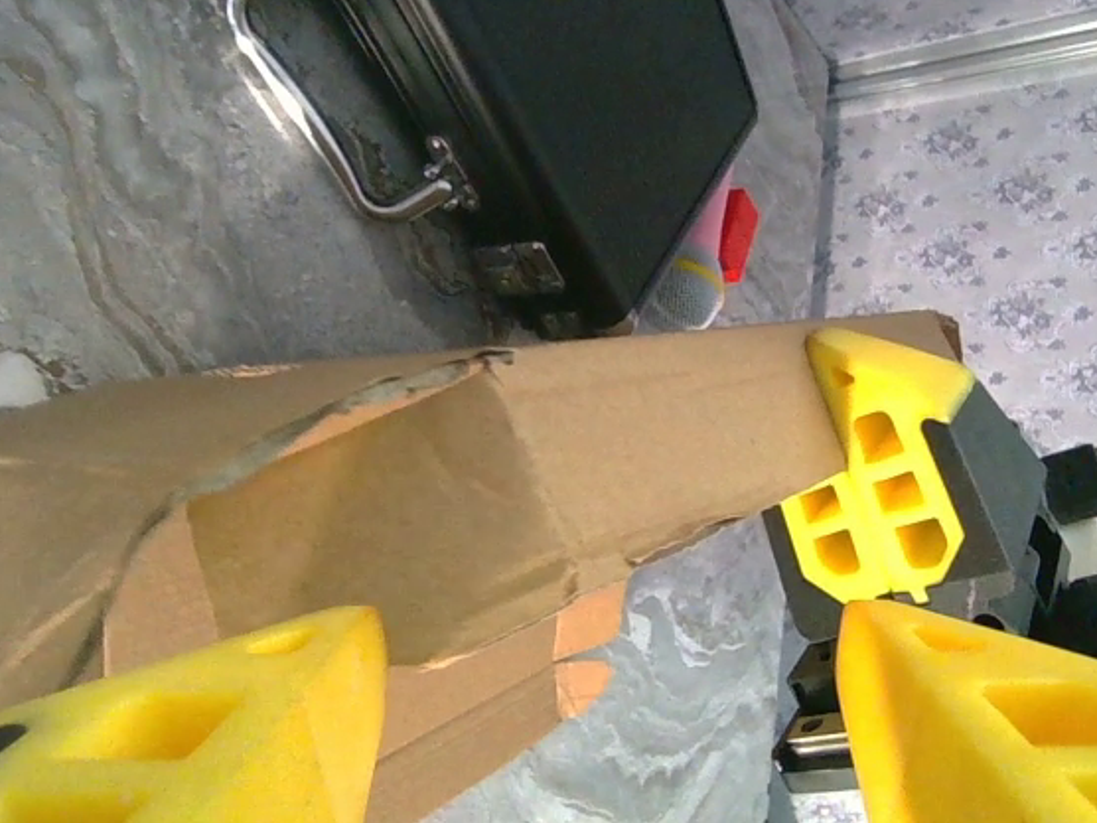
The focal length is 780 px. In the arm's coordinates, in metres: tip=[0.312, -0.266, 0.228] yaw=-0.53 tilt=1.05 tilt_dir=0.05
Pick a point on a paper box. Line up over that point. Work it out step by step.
Paper box: at (476, 492)
Going straight down, the gripper lands at: (462, 613)
Offset right in the picture ≈ 0.004 m
Offset up in the picture ≈ 0.016 m
Picture right, in the arm's axes = (cos(yaw), sin(yaw)) = (cos(-0.53), sin(-0.53)) = (0.863, -0.506)
Picture up, in the arm's axes = (-sin(yaw), cos(yaw)) = (0.506, 0.863)
Move = offset right * picture right + offset up * picture up = 0.004 * (0.863, -0.506) + 0.016 * (0.506, 0.863) = (0.012, 0.012) m
Target = tip + move = (0.312, -0.266) + (0.012, 0.012) = (0.324, -0.254) m
Length of the move = sqrt(0.012^2 + 0.012^2) = 0.017 m
Already lined up (within 0.02 m)? 0.017 < 0.02, so yes
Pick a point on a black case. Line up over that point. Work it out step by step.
Black case: at (541, 18)
Going straight down, the gripper lands at: (462, 613)
Offset right in the picture ≈ 0.153 m
Offset up in the picture ≈ 0.178 m
Picture right, in the arm's axes = (cos(yaw), sin(yaw)) = (cos(-0.53), sin(-0.53)) = (0.863, -0.506)
Picture up, in the arm's axes = (-sin(yaw), cos(yaw)) = (0.506, 0.863)
Move = offset right * picture right + offset up * picture up = 0.153 * (0.863, -0.506) + 0.178 * (0.506, 0.863) = (0.222, 0.076) m
Target = tip + move = (0.312, -0.266) + (0.222, 0.076) = (0.534, -0.190) m
Length of the move = sqrt(0.222^2 + 0.076^2) = 0.235 m
Already lined up (within 0.02 m)? 0.235 >= 0.02, so no
